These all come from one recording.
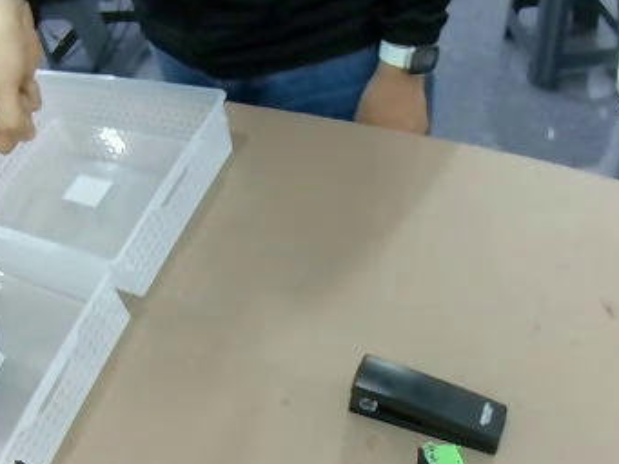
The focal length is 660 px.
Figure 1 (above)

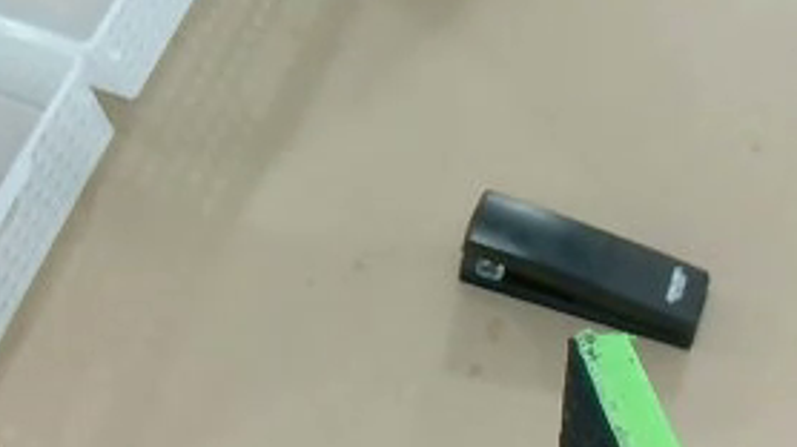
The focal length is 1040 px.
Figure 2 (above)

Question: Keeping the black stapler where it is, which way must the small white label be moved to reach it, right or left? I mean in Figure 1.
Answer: Right

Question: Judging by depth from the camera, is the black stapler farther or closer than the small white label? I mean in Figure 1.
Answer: Closer

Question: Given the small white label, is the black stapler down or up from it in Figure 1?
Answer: Down

